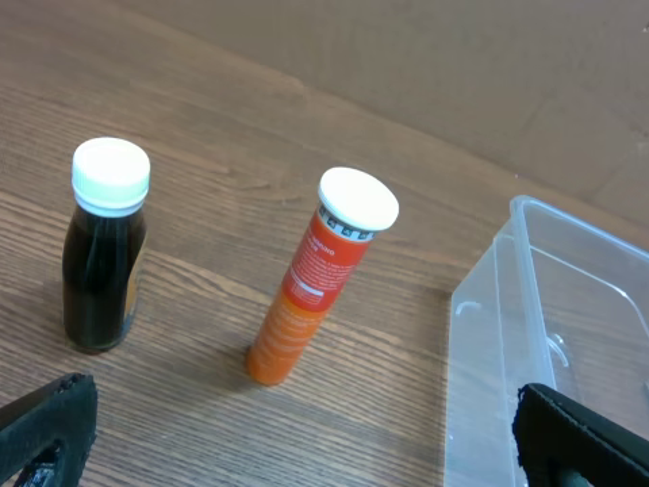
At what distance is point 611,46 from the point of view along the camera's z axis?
0.518 meters

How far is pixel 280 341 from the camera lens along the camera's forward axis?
0.222 meters

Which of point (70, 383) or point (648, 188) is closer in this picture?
point (70, 383)

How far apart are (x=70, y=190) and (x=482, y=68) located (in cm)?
48.1

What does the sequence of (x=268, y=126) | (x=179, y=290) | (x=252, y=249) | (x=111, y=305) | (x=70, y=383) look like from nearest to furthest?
1. (x=70, y=383)
2. (x=111, y=305)
3. (x=179, y=290)
4. (x=252, y=249)
5. (x=268, y=126)

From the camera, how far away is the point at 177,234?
1.015ft

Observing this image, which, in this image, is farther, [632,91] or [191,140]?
[632,91]

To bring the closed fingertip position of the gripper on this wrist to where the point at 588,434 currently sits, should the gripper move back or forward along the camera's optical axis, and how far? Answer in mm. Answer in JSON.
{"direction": "back", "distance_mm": 22}

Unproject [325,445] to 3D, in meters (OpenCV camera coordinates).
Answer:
(0.000, 0.111, 0.241)

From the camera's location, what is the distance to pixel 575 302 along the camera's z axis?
36.3 centimetres

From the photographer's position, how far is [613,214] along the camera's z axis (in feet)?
2.105

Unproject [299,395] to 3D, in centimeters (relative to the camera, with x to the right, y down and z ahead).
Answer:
(-1.5, 8.9, 25.7)

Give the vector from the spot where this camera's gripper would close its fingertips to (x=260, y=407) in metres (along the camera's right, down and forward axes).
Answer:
(-0.031, 0.057, 0.147)

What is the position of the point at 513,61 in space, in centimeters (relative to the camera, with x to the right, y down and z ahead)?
(22.8, -22.0, 53.9)

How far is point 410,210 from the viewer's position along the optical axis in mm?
448

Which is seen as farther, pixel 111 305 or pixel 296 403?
pixel 296 403

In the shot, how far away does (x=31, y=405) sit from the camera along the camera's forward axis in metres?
0.073

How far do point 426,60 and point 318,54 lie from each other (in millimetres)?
135

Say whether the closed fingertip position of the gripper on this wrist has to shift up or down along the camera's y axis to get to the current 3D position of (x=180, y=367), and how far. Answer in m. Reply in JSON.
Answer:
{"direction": "down", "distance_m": 0.035}

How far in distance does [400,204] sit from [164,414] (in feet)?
1.006

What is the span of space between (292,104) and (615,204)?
1.576ft

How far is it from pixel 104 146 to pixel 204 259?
13.7cm

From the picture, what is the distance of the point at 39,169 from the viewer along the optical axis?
30.4 centimetres

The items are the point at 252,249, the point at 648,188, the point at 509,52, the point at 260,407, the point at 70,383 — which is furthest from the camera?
the point at 648,188

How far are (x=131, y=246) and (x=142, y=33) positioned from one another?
1.402 ft

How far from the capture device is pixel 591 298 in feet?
1.172

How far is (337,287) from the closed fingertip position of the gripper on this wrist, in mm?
100
